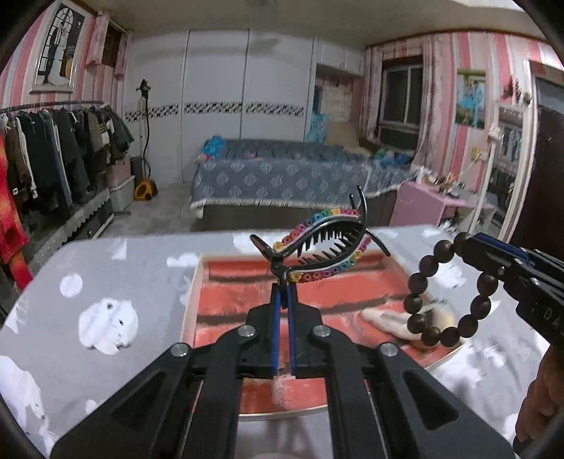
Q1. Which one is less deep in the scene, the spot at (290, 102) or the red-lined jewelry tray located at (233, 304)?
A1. The red-lined jewelry tray located at (233, 304)

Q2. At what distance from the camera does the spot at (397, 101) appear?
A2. 2.53 meters

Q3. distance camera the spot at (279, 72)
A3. 2.66 meters

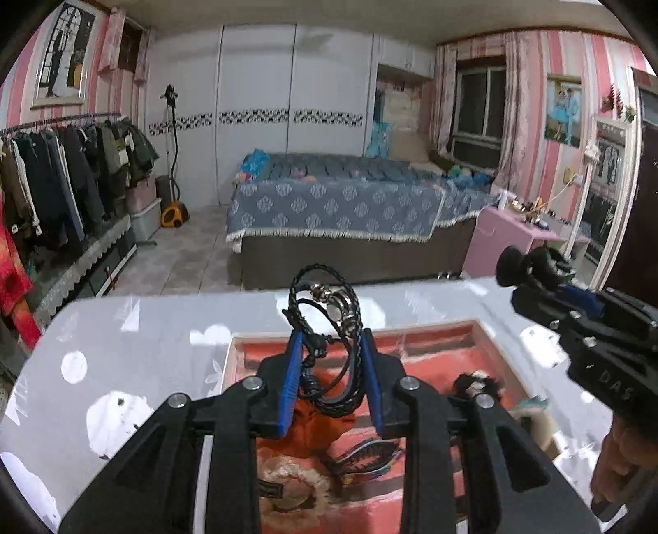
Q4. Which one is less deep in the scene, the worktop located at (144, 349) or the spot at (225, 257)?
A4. The worktop located at (144, 349)

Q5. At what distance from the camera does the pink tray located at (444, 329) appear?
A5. 0.32 meters

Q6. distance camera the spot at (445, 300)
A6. 0.41 meters

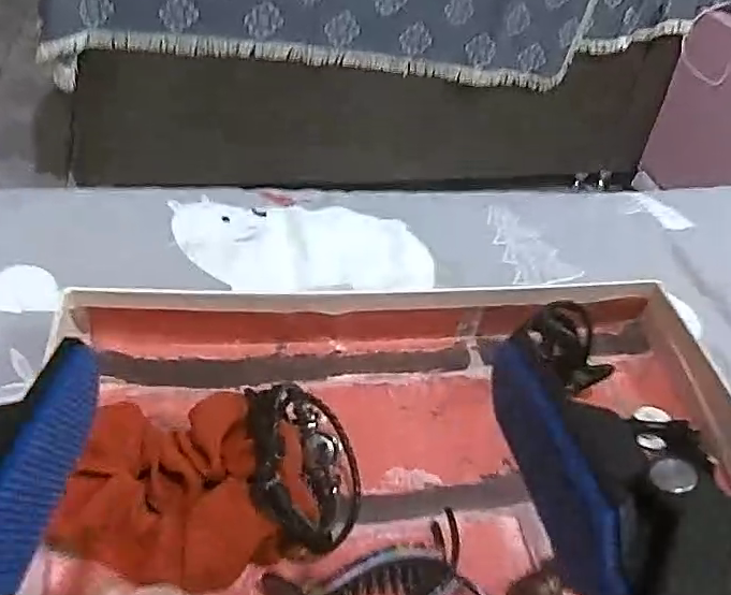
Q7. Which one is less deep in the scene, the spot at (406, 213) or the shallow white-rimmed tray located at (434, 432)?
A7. The shallow white-rimmed tray located at (434, 432)

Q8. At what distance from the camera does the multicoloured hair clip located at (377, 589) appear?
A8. 0.23 meters

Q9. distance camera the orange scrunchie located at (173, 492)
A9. 0.23 meters

